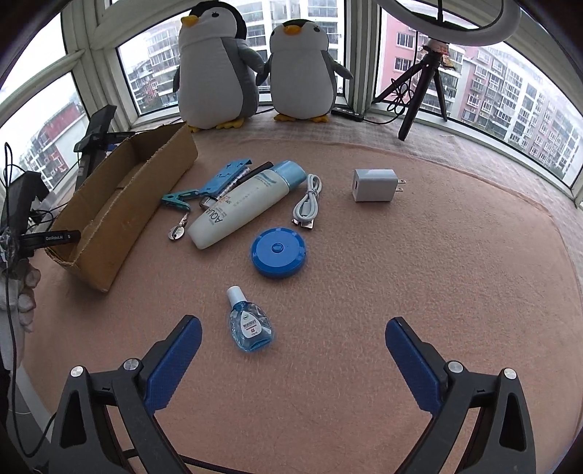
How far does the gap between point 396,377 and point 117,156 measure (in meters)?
0.51

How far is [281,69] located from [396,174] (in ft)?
0.89

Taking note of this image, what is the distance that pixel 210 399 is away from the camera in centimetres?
14.2

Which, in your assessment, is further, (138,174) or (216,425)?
(138,174)

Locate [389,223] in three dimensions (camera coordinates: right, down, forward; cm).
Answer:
(10.5, -3.2, 22.8)

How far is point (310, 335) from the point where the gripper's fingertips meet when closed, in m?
0.05

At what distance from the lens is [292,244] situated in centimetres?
20.2

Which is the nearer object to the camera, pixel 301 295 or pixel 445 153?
pixel 301 295

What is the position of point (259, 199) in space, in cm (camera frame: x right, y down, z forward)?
(-3.4, -5.5, 22.5)

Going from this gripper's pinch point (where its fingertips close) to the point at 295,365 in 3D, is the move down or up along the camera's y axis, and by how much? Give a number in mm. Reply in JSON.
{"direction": "down", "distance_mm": 49}

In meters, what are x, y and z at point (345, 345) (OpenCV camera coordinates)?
(0.041, 0.072, 0.163)

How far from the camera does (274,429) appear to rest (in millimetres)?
129

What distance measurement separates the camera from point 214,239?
211mm

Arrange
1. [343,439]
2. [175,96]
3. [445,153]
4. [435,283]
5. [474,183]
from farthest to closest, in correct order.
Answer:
[175,96]
[445,153]
[474,183]
[435,283]
[343,439]

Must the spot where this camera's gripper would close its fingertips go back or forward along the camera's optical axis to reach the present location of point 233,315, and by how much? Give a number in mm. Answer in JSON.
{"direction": "forward", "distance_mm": 37}

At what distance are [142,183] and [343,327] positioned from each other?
26.5 centimetres

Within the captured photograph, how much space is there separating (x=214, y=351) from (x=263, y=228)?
130 mm

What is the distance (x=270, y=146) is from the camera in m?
0.32

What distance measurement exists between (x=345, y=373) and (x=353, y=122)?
0.42 m

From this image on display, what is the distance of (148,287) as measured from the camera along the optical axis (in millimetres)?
199

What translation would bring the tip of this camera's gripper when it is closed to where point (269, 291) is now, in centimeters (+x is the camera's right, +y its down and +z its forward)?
(-2.1, -0.3, 6.3)

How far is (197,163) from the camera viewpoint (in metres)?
0.31

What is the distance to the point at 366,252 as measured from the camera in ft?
0.69

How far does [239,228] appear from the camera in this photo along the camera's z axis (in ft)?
0.77

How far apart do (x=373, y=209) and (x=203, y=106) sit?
370 mm

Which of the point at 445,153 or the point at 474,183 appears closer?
the point at 474,183

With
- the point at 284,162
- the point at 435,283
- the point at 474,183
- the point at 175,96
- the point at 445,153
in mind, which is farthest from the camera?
the point at 175,96
